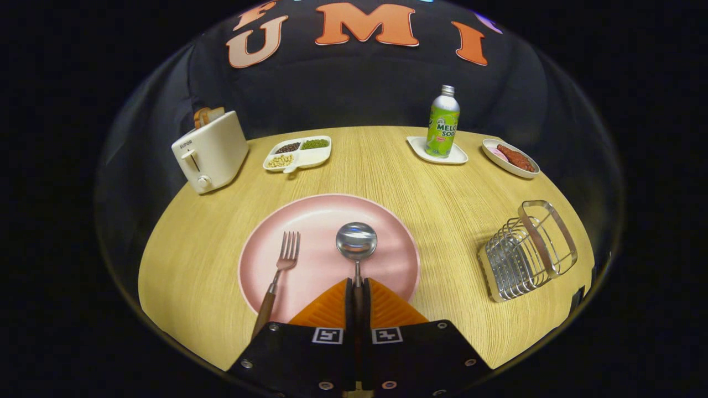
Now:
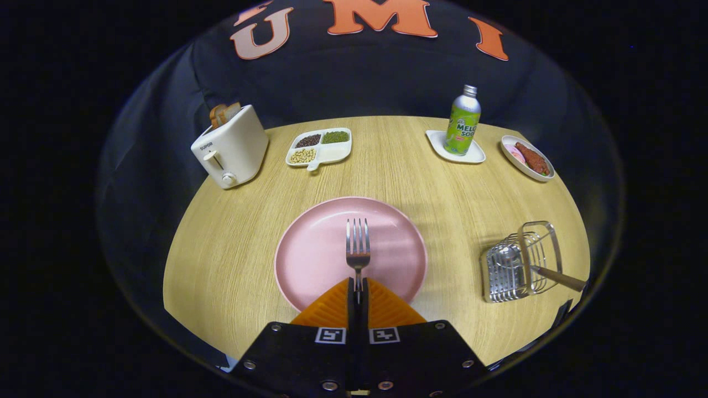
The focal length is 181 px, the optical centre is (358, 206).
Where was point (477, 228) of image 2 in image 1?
[469, 224]
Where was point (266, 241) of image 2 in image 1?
[235, 244]
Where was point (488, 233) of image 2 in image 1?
[482, 229]
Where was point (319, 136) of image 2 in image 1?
[299, 143]
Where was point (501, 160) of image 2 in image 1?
[484, 161]
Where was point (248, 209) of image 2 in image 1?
[220, 212]
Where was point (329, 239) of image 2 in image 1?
[304, 241]
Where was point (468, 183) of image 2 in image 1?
[453, 182]
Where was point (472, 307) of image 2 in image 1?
[479, 309]
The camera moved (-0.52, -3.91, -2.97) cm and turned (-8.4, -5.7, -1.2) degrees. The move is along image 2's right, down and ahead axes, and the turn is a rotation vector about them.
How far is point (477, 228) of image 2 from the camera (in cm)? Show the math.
In image 1: (469, 224)
Lens distortion: too large to triangulate
Depth ≈ 24.9 cm
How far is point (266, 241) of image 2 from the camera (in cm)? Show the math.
In image 1: (235, 244)
Lens distortion: too large to triangulate
Depth ≈ 27.0 cm
